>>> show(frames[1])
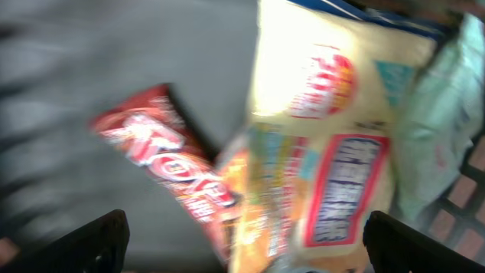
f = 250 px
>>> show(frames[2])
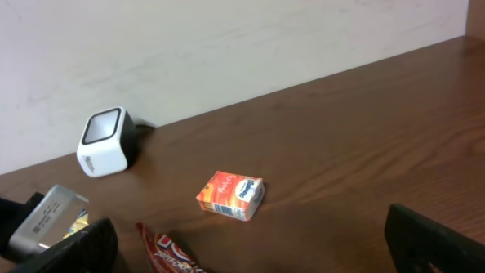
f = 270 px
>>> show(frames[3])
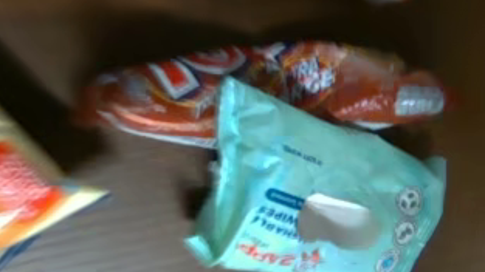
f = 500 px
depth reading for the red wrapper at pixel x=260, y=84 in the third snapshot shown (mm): 205
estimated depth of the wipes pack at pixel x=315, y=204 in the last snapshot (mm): 215
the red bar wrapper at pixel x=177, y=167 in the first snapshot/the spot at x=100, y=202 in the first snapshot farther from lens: spot at x=100, y=202 in the first snapshot
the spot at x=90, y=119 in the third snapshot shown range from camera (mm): 188
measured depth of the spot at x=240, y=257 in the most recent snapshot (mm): 207
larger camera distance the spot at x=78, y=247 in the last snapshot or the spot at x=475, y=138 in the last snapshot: spot at x=475, y=138 in the last snapshot
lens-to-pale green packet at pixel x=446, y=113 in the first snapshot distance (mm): 141
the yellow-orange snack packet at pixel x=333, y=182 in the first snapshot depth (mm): 160
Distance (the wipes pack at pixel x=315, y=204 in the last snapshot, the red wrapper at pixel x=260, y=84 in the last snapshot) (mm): 56
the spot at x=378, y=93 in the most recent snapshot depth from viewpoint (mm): 216
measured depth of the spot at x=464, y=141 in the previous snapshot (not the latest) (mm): 332
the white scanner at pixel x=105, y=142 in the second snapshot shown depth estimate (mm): 469
